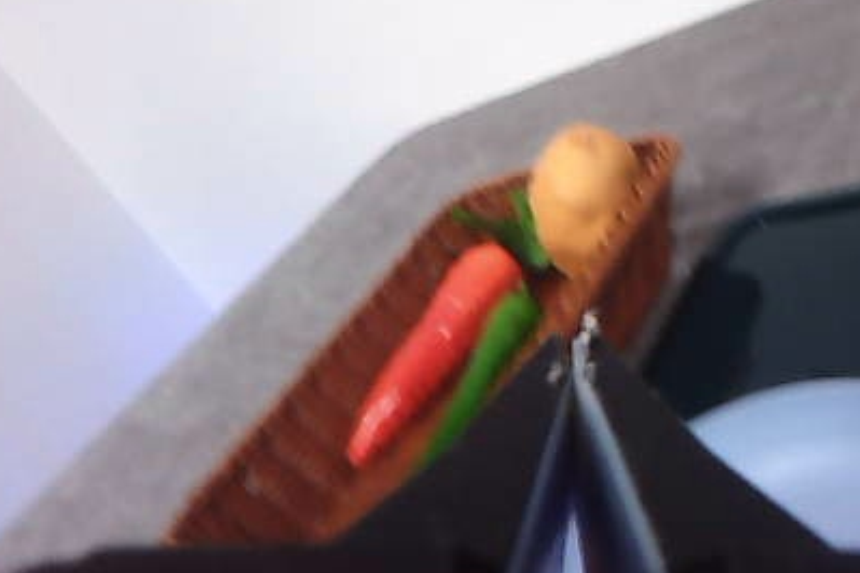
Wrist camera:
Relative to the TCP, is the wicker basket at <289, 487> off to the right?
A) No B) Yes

A)

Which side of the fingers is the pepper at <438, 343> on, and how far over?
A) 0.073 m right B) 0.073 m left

B)

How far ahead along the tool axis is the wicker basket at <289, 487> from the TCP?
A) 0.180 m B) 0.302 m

B)

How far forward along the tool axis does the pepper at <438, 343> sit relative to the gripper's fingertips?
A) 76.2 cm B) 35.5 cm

B)

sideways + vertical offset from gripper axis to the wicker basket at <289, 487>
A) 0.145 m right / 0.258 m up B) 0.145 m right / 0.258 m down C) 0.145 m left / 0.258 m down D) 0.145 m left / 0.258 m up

C)

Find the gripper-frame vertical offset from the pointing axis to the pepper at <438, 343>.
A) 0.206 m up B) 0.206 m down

B)

